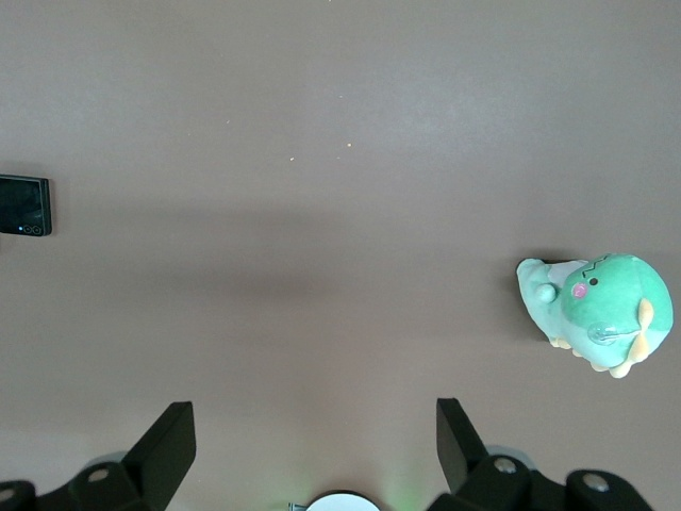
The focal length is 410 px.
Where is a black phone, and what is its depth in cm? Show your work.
Position in the image: (25, 196)
Edge pixels: (26, 177), (26, 234)
Apparent size = 234 - 177 = 57 px
Physical size ~ 8.3 cm
Distance = focal length * physical size / apparent size = 410 * 8.3 / 57 = 59.7 cm
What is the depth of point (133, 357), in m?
0.646
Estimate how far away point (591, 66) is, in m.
0.514
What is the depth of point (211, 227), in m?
0.589
